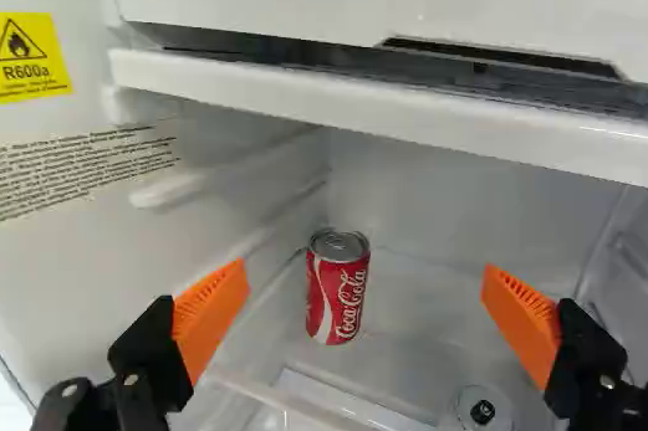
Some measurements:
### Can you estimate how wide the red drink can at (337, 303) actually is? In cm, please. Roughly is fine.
5 cm

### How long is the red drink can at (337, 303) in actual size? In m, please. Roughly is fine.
0.11 m

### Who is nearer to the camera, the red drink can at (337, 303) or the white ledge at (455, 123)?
the white ledge

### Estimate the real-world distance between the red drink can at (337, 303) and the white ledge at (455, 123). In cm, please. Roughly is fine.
21 cm

